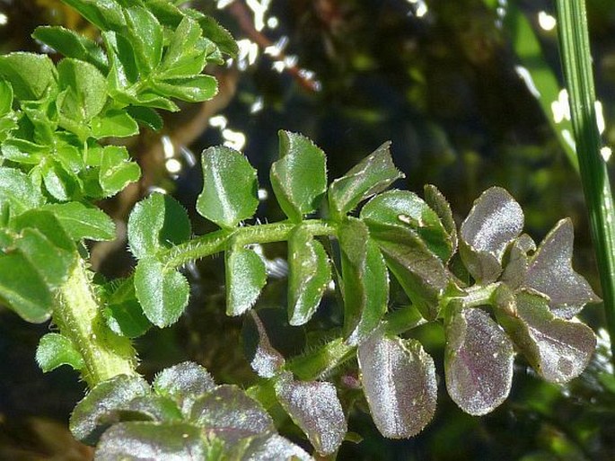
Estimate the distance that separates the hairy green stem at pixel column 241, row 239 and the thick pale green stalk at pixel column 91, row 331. 1.0 inches
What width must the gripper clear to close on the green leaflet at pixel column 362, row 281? 0.2 inches
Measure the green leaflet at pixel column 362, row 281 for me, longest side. 0.5 inches
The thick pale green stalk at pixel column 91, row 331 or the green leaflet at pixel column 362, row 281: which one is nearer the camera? the green leaflet
